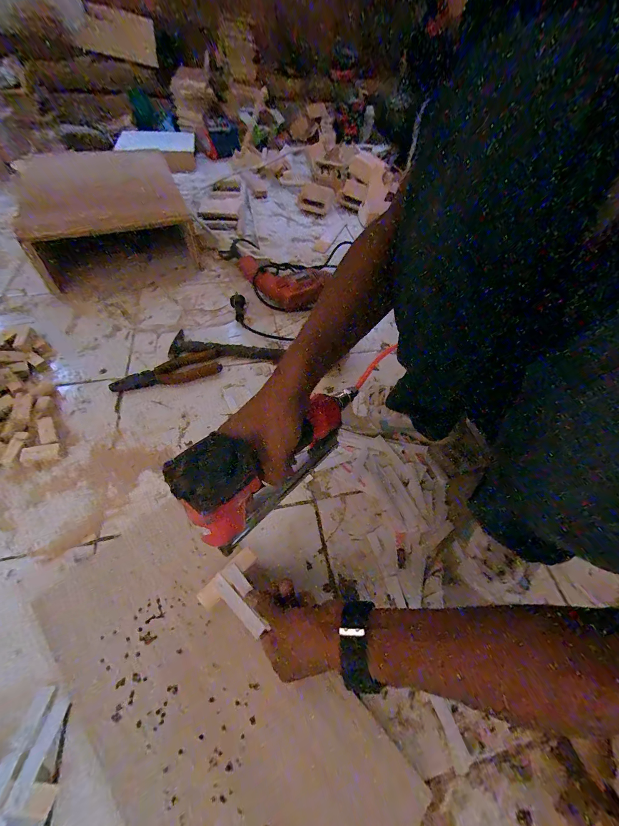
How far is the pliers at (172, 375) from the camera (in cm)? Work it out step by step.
Edge pixels: (108, 387), (218, 360)
Real size across the line of sight ≈ 21.6 cm
Size in pixels = √((218 − 108)² + (387 − 360)²) = 113 px
Focal length ≈ 310 px
Depth = focal length × real size / size in pixels = 310 × 21.6 / 113 = 59.3 cm
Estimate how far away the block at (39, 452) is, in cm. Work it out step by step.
Edge pixels: (19, 457), (61, 451)
Real size across the line of sight ≈ 6.5 cm
Size in pixels = √((61 − 19)² + (457 − 451)²) = 42 px
Depth = focal length × real size / size in pixels = 310 × 6.5 / 42 = 48.0 cm
